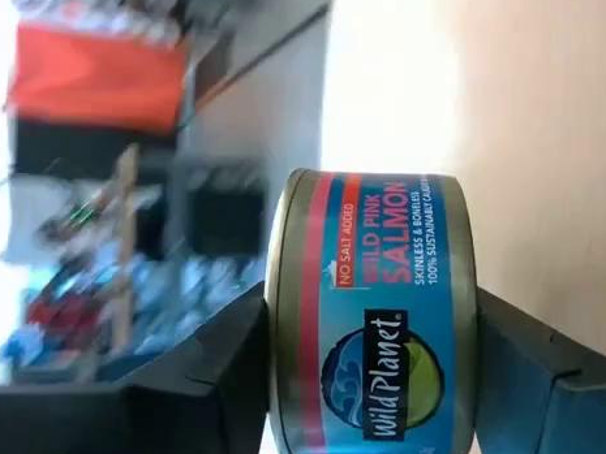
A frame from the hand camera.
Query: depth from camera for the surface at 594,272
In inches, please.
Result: approx. 5 inches
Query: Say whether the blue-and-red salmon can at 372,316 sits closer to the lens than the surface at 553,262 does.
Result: yes
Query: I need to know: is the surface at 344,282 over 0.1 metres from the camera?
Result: no
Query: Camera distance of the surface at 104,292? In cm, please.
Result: approx. 320 centimetres
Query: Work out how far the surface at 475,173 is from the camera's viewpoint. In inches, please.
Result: approx. 7 inches
